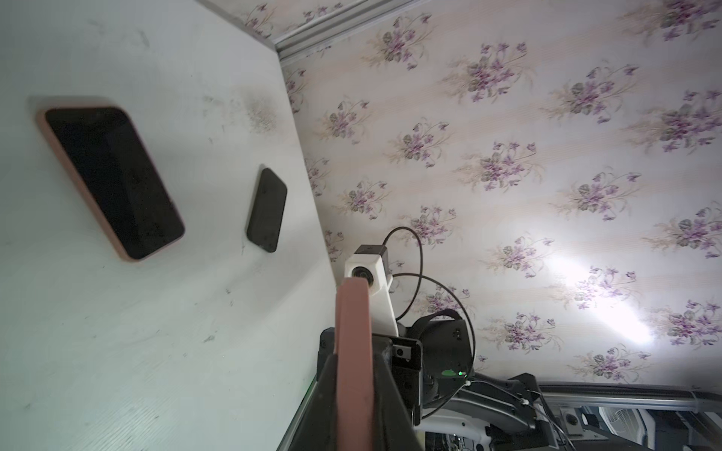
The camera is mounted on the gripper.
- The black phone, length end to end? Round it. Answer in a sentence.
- Based on the photo, the length of the black phone is estimated at 15 centimetres.
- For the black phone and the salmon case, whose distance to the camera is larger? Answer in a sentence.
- From the camera's viewpoint, the farther of the black phone and the salmon case is the black phone.
